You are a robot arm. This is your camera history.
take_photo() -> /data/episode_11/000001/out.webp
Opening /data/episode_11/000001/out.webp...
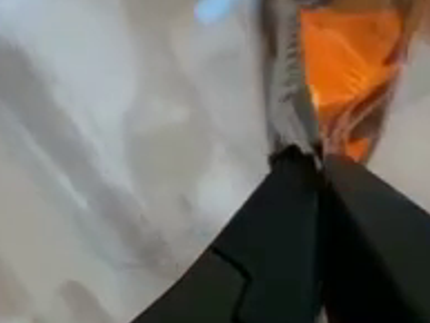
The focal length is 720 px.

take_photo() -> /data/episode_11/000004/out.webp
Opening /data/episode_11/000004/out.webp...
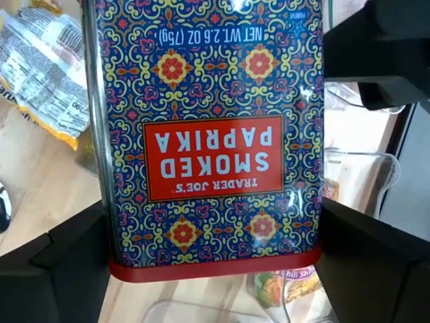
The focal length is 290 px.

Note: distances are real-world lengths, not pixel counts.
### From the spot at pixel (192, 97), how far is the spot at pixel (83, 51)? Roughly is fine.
around 25 cm

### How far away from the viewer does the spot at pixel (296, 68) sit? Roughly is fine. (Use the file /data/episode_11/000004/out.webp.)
around 8 cm

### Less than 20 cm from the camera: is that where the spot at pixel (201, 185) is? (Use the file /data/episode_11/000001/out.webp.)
nope

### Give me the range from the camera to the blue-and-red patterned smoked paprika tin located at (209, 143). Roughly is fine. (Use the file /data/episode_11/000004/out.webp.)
around 8 cm

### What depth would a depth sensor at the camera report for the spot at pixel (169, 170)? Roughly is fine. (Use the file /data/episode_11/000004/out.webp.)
around 8 cm

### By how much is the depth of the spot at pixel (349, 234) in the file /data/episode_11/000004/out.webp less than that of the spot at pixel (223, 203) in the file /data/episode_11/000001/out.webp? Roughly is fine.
25 cm

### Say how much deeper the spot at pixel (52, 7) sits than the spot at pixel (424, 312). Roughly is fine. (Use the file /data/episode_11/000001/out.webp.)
around 23 cm

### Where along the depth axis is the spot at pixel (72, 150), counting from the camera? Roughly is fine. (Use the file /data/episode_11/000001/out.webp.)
around 32 cm

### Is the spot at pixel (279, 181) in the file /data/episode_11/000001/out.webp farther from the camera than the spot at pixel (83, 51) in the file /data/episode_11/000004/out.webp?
nope

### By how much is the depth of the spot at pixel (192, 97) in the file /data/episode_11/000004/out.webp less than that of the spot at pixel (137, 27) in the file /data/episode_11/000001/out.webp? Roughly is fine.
23 cm

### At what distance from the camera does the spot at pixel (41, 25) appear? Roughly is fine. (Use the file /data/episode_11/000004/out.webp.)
around 26 cm

